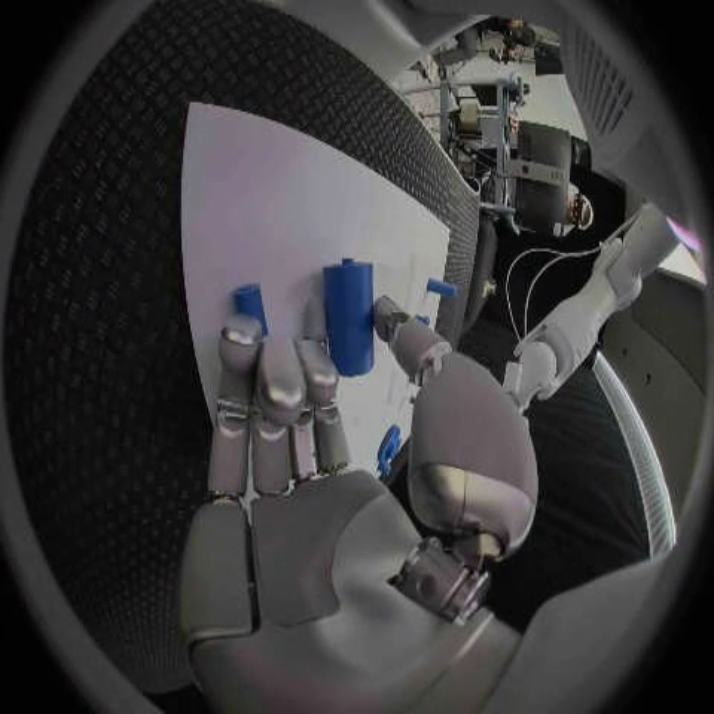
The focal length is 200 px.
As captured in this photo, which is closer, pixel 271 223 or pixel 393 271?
pixel 271 223

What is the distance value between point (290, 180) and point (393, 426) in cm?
31.7

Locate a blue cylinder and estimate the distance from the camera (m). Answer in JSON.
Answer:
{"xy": [350, 317], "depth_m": 0.126}

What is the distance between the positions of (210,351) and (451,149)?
1.43m

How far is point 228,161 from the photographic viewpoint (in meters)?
0.07

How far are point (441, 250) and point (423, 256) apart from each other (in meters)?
0.09

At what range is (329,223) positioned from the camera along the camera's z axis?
0.13 metres

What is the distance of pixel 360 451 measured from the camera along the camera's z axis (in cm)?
26.3

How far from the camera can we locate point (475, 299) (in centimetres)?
127.2

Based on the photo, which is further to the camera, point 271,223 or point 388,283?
point 388,283

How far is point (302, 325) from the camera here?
0.13 m

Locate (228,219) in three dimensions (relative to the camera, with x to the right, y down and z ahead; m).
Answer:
(-0.063, -0.055, 0.079)

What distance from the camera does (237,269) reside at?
0.09 metres

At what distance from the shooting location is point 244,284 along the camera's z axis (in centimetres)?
9.6

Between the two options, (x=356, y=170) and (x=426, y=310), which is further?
(x=426, y=310)

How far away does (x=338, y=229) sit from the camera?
13.4 cm

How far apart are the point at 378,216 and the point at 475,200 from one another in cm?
49.8

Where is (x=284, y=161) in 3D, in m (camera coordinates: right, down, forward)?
(-0.040, -0.090, 0.090)
